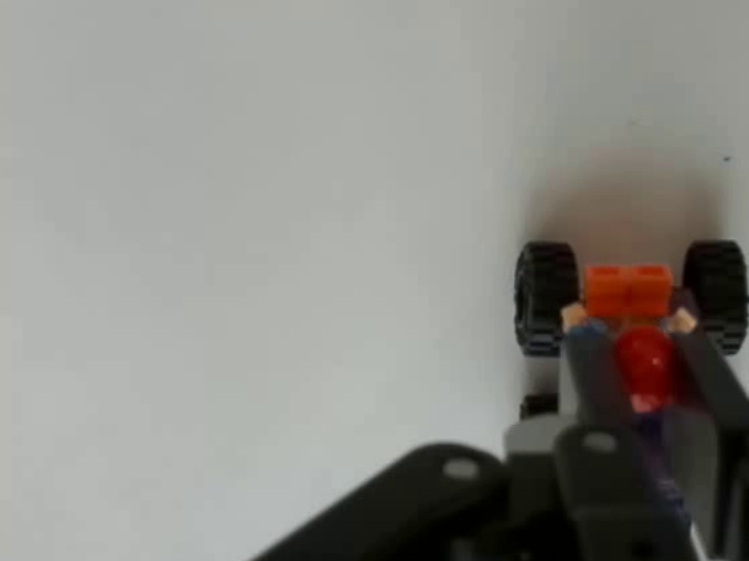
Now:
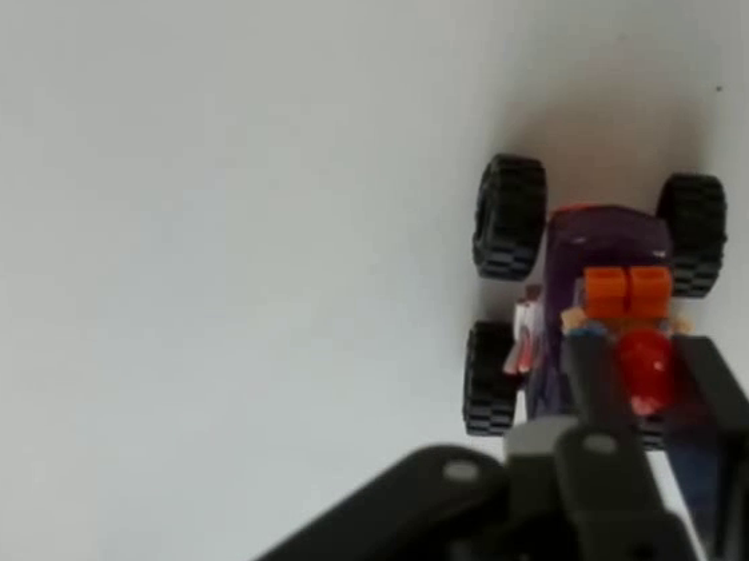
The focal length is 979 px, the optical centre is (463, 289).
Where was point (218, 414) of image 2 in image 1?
[293, 504]
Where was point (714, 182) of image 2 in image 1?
[733, 246]
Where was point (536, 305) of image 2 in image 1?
hidden
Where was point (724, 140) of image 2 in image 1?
[738, 207]
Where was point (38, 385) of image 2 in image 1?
[126, 493]
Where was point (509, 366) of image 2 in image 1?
hidden
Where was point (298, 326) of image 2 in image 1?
[360, 416]
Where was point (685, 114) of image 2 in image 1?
[699, 185]
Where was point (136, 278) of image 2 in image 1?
[208, 387]
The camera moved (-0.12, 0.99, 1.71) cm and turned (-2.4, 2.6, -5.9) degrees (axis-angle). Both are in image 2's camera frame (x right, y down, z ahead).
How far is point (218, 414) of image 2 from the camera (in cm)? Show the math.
In image 1: (293, 504)
Lens distortion: small
Corrected for the turn = (293, 504) rotated by (2.4, -2.6, 5.9) degrees = (229, 442)
Shift in y = 442 − 414 = 28 px
Pixels from centre = 442 − 289 = 153 px
Depth = (focal length × move down − pixels from centre × move ahead) ÷ shift = (979 × 0.99 − 153 × 1.71) ÷ 28 = (969.21 − 261.63) ÷ 28 = 707.58 ÷ 28 = 25.3 cm
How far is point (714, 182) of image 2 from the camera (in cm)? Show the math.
In image 1: (733, 246)
Lens distortion: small
Corrected for the turn = (733, 246) rotated by (2.4, -2.6, 5.9) degrees = (691, 231)
Shift in y = 231 − 182 = 49 px
Pixels from centre = 231 − 289 = -58 px
Depth = (focal length × move down − pixels from centre × move ahead) ÷ shift = (979 × 0.99 − (-58) × 1.71) ÷ 49 = (969.21 − (-99.18)) ÷ 49 = 1068.39 ÷ 49 = 21.8 cm
